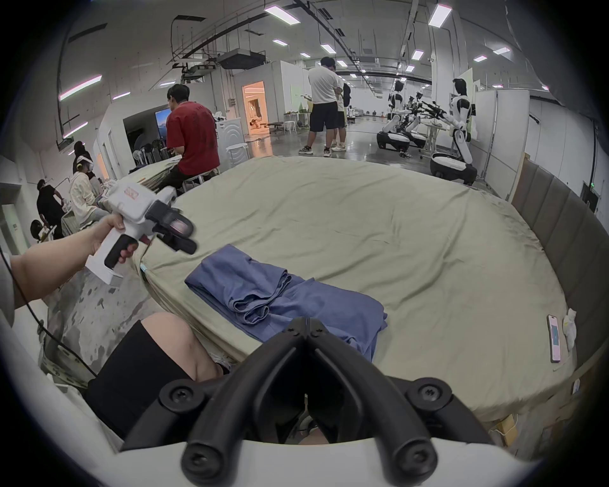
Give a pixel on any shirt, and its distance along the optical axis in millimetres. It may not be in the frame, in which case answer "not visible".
(290, 302), 311 mm
